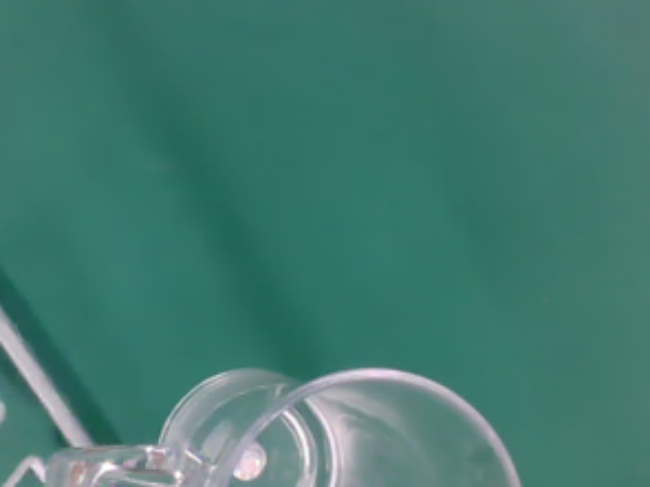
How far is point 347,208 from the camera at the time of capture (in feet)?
1.563

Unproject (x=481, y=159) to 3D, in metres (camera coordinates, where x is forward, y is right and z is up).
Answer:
(0.471, 0.072, 0.039)

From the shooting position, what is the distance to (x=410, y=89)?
18.24 inches

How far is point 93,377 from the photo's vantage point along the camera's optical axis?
19.52 inches

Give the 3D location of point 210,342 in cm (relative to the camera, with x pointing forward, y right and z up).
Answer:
(49.2, -5.7, -4.9)

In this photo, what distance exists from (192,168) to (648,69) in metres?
0.209

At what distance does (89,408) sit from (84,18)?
0.638ft

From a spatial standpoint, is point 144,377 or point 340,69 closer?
point 340,69

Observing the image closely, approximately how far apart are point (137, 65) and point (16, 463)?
0.711ft

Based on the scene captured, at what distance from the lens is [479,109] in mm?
465

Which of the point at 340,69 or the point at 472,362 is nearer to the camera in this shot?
the point at 340,69

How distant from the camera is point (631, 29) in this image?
45.7 centimetres

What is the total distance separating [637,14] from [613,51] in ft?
0.060

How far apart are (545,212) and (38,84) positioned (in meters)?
0.245

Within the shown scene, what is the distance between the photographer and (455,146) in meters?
0.469

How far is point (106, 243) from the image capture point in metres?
0.480

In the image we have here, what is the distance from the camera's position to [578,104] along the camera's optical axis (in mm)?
465

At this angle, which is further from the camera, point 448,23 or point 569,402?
point 569,402

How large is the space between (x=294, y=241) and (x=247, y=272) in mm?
27

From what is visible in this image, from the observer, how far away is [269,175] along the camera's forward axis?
47.3 cm

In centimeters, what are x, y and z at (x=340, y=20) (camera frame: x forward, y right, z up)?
(45.6, 0.7, 10.1)
